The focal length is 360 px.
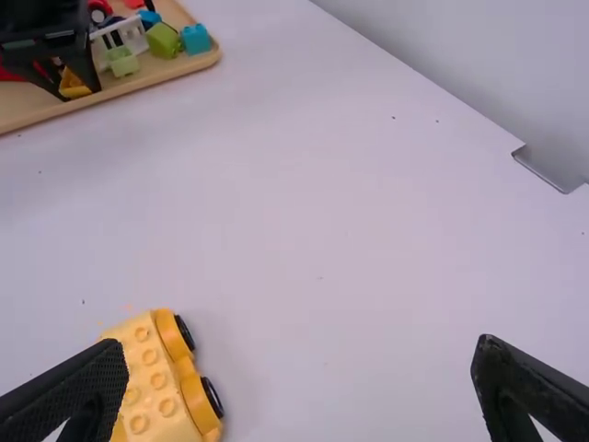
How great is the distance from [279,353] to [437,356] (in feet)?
0.360

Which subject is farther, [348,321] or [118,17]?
[118,17]

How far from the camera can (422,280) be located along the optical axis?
0.284 meters

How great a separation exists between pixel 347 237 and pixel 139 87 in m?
0.324

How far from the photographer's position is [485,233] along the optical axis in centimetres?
31.0

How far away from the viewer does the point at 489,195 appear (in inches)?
13.21

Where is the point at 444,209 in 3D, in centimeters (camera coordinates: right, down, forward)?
(13.5, -1.4, 32.6)

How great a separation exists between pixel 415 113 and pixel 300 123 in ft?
0.436

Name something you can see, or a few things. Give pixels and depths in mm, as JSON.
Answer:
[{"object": "blue block", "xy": [194, 38], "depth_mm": 469}]

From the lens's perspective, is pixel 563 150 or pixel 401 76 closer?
pixel 563 150

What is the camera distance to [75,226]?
12.58 inches

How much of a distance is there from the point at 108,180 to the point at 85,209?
0.126 feet

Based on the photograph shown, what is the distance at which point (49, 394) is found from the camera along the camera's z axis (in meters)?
0.067

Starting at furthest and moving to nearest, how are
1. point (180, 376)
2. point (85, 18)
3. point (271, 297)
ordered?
point (85, 18) > point (271, 297) > point (180, 376)

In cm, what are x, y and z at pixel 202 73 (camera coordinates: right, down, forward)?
(-11.9, -19.6, 46.3)

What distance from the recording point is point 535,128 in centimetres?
38.5

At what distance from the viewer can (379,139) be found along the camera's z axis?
383 mm

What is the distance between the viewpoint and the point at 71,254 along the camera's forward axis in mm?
302
